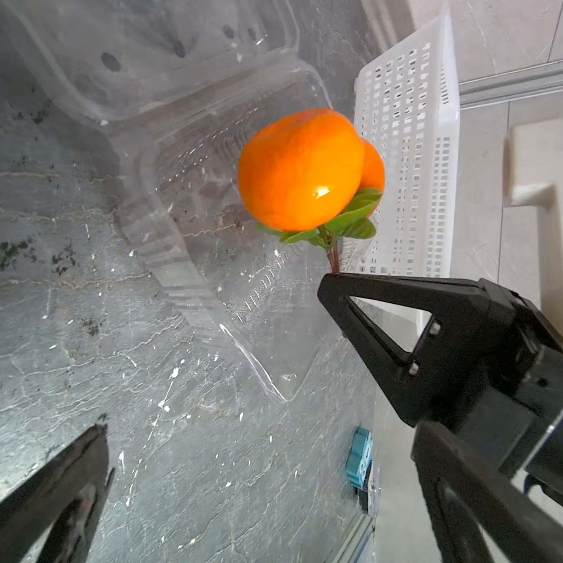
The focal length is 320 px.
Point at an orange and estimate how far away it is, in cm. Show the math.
Position in the image: (302, 159)
Endpoints: (243, 202), (360, 140)
Apparent size = √((360 − 243)² + (202 − 140)²) = 132 px
Real size ≈ 6.2 cm
Distance = focal length × real size ÷ apparent size = 320 × 6.2 ÷ 132 = 15.0 cm
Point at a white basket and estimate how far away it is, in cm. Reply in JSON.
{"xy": [405, 87], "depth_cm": 34.8}
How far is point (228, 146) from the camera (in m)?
0.225
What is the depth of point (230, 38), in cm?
22.0
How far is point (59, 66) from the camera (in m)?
0.135
